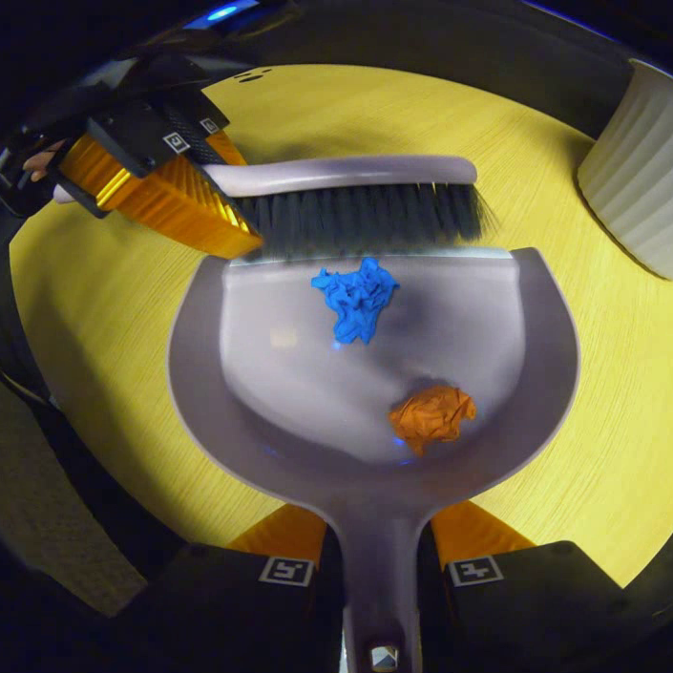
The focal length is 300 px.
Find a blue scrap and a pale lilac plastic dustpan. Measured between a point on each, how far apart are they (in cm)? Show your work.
Blue scrap: at (358, 292), depth: about 17.2 cm
Pale lilac plastic dustpan: at (285, 394), depth: about 16.5 cm
Offset in the image plane: about 7.8 cm
Depth offset = 17.2 - 16.5 = 0.7 cm
Distance = sqrt(offset in the image plane^2 + depth offset^2) = sqrt(7.8^2 + 0.7^2) = 7.8 cm
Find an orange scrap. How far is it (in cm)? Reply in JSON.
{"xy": [430, 416], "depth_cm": 15.4}
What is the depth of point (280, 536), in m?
0.087
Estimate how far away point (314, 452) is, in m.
0.154
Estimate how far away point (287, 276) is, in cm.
17.8
